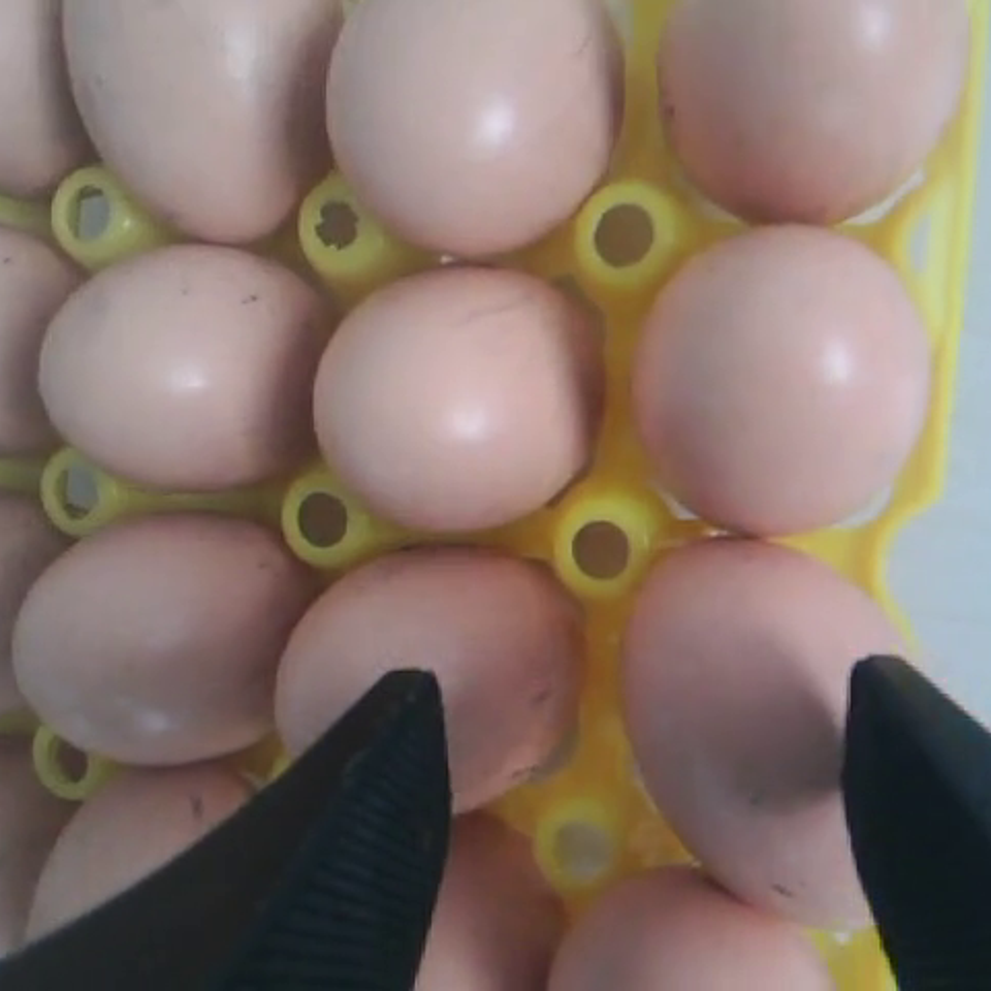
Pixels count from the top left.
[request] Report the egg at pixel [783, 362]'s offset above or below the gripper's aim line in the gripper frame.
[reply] up: 4 cm
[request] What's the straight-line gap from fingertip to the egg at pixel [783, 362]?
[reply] 5 cm
